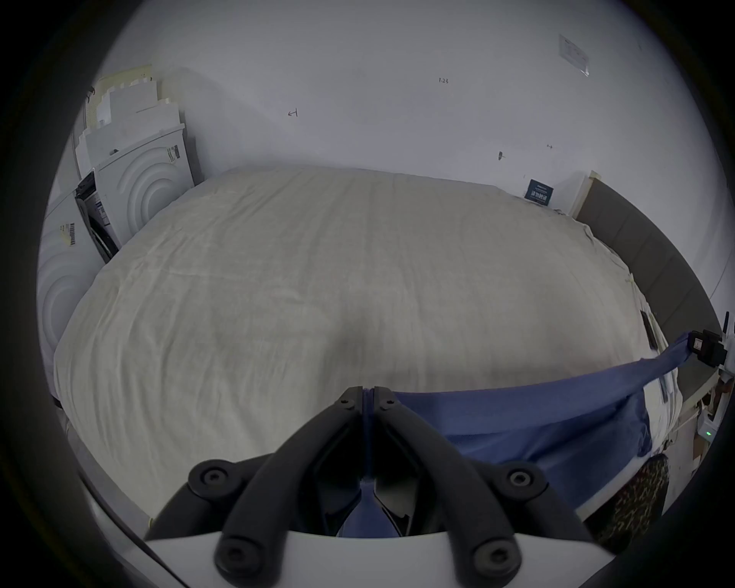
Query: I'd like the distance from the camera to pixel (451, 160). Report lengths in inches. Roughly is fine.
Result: 33 in
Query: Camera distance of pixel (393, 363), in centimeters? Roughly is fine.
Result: 27 cm
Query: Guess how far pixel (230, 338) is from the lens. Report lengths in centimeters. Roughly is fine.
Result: 27 cm
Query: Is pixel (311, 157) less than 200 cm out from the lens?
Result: yep
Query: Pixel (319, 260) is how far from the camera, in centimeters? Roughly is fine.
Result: 38 cm
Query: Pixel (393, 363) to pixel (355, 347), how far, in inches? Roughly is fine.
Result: 2 in
